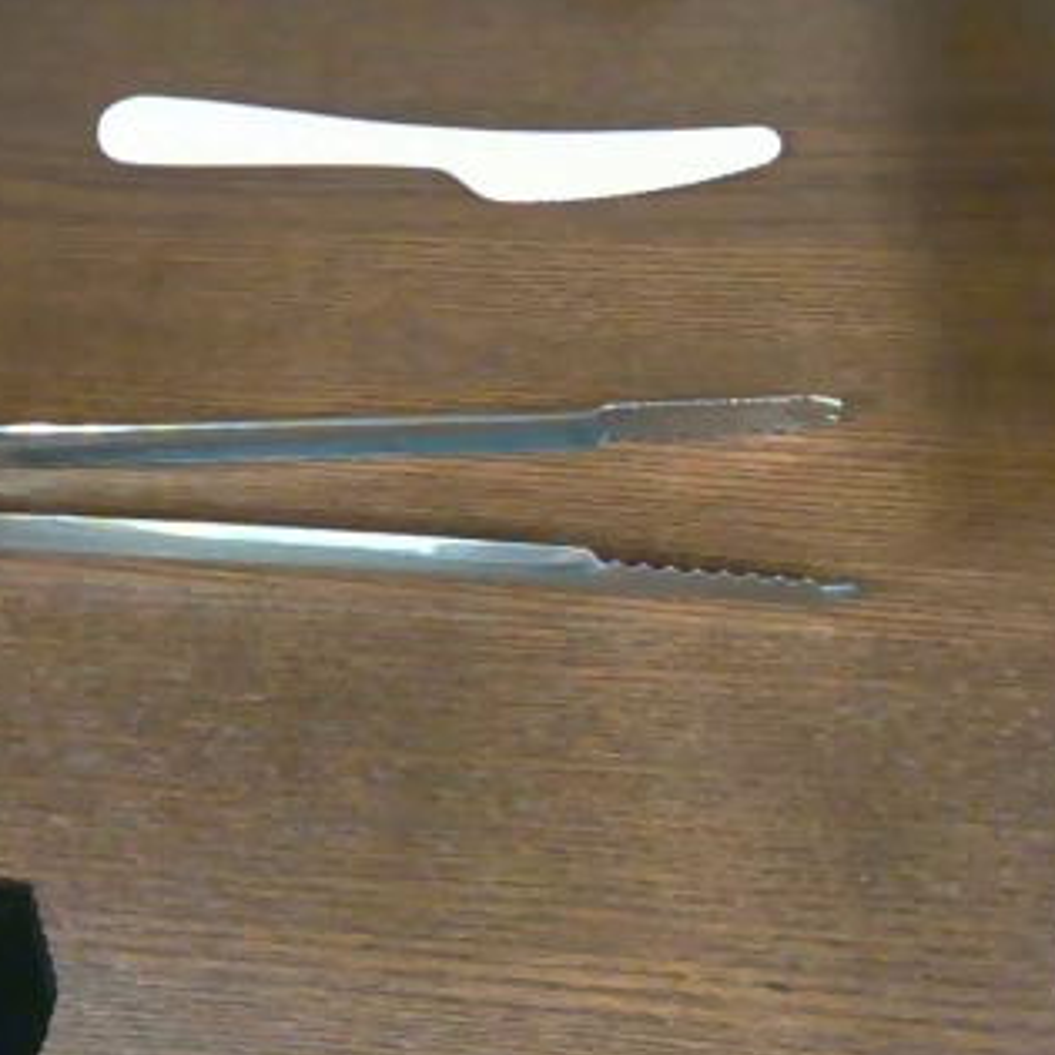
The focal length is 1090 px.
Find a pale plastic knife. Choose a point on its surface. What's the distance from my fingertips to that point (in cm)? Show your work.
Where the fingertips would meet: at (560, 933), depth: about 9.5 cm
Pale plastic knife: at (524, 165), depth: about 26.7 cm
Forward = object depth - fingertip depth = 26.7 - 9.5 = 17.2 cm
Right of the fingertips: about -1.1 cm
Down from the fingertips: about -12.8 cm
Total distance = sqrt(forward^2 + right^2 + down^2) = sqrt(17.2^2 + (-1.1)^2 + (-12.8)^2) = 21.5 cm
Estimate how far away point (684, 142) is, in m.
0.265
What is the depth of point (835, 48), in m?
0.274
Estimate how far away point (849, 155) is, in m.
0.258
